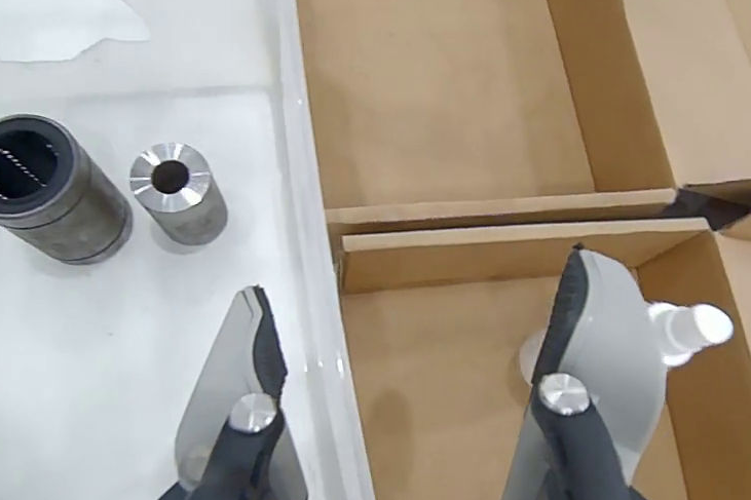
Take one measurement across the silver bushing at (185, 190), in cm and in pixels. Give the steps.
Physical size: about 3.5 cm
Edges: (148, 213), (211, 175)
Size in the image = sqrt((211 - 148)^2 + (213 - 175)^2) = 74 px
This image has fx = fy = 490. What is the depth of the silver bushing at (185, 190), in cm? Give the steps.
Depth = focal length * physical size / size in the image = 490 * 3.5 / 74 = 23.2 cm
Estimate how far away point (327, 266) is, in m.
0.199
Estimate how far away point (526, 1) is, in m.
0.376
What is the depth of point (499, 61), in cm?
35.6
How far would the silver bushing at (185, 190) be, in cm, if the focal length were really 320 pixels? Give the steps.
Depth = focal length * physical size / size in the image = 320 * 3.5 / 74 = 15.1 cm
